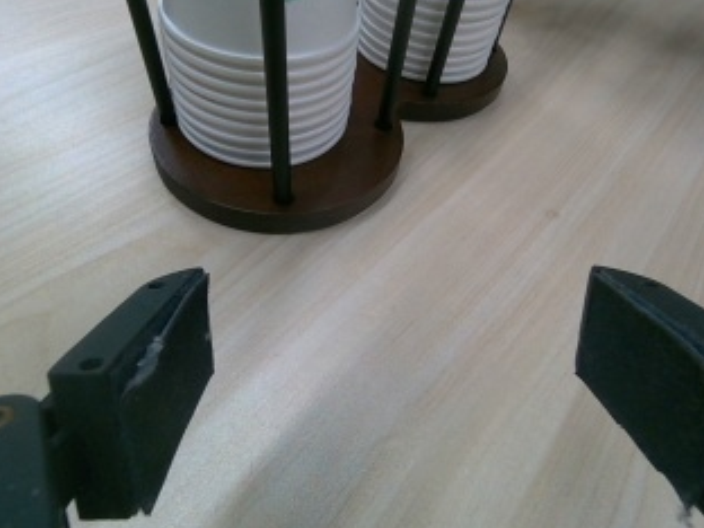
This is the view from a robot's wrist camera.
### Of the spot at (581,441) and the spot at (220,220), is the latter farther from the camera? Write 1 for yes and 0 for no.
1

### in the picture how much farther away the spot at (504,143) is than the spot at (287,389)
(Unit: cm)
Along the optical axis, the spot at (504,143) lies beyond the spot at (287,389) by 9.1 cm.

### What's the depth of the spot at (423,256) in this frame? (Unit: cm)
The depth of the spot at (423,256) is 19.0 cm.

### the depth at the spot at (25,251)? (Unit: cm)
The spot at (25,251) appears at a camera distance of 17.0 cm.

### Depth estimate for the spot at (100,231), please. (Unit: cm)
Relative to the camera, the spot at (100,231) sits at a depth of 17.9 cm.

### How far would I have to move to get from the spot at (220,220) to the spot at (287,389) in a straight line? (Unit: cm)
The spot at (220,220) and the spot at (287,389) sit about 7.2 cm from each other.

